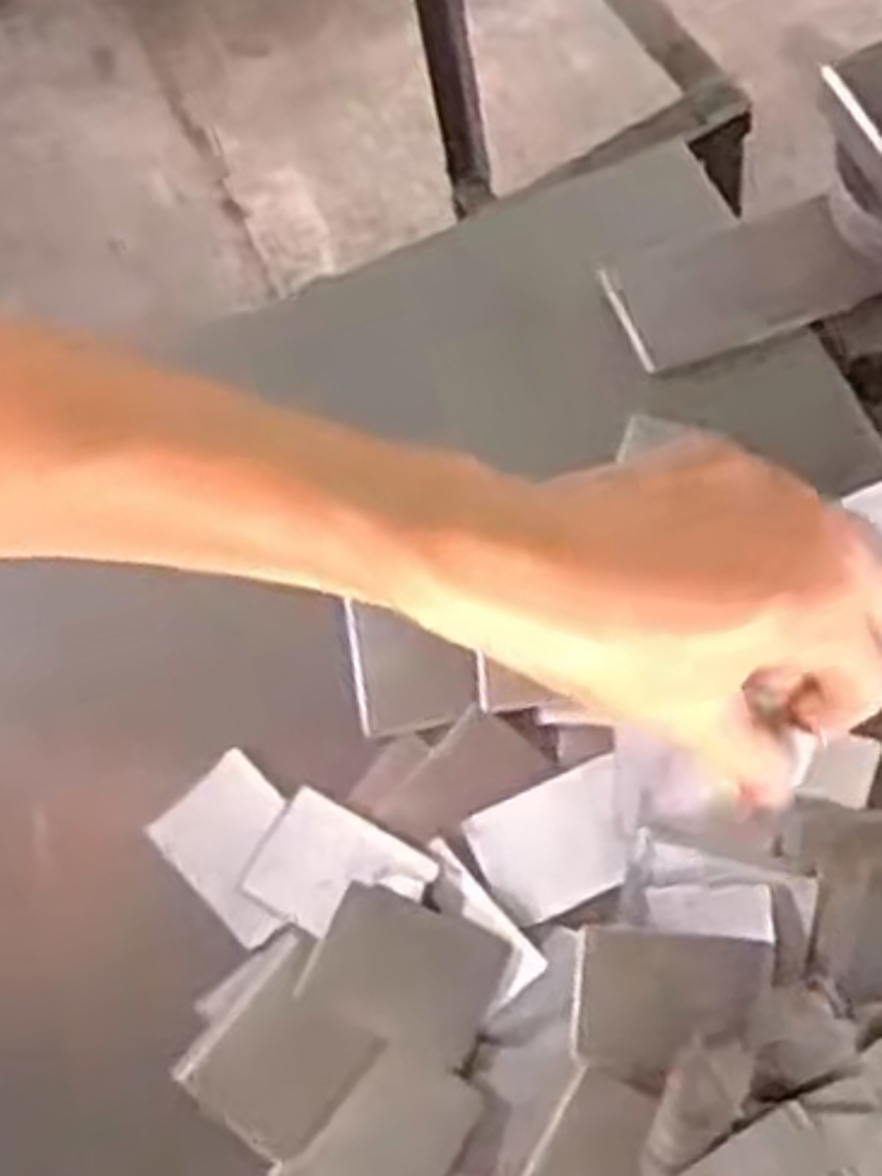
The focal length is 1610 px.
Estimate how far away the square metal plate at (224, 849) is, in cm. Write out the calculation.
Edge pixels: (175, 800), (285, 925)
Physical size ≈ 4.6 cm
Size in pixels = √((285 − 175)² + (925 − 800)²) = 167 px
Depth = focal length × physical size ÷ size in pixels = 1610 × 4.6 ÷ 167 = 44.3 cm
